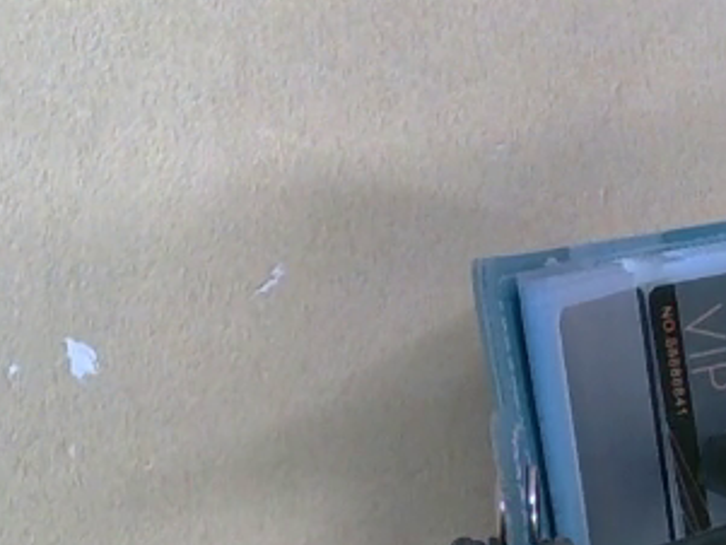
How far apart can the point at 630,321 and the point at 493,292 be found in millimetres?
27

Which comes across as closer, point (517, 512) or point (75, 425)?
point (517, 512)

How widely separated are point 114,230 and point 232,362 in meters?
0.032

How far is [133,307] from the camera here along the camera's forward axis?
0.660 ft

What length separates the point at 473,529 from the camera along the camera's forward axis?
0.706 feet

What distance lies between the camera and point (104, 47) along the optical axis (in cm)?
20.4

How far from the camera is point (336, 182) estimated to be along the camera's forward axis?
0.213 metres

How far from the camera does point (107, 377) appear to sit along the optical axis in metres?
0.199

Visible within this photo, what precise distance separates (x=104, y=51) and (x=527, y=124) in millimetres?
83

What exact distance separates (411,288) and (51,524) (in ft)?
0.262

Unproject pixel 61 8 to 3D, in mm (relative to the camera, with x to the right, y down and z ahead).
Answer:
(-51, -45, 202)

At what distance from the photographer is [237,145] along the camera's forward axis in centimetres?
20.8

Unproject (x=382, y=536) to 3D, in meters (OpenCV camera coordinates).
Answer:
(0.004, 0.054, 0.210)

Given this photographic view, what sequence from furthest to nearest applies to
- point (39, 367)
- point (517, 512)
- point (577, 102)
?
point (577, 102), point (39, 367), point (517, 512)

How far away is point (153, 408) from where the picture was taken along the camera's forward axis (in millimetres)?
200

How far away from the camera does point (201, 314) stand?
204mm

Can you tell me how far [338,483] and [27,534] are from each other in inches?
2.19

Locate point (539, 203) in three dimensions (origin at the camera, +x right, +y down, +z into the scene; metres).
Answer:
(0.038, -0.015, 0.224)

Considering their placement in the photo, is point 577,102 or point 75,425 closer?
point 75,425

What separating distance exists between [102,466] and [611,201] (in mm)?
118

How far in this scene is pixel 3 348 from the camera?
195mm

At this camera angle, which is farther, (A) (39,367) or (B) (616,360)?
(A) (39,367)

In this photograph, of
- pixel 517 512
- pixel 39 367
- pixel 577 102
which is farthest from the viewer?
pixel 577 102
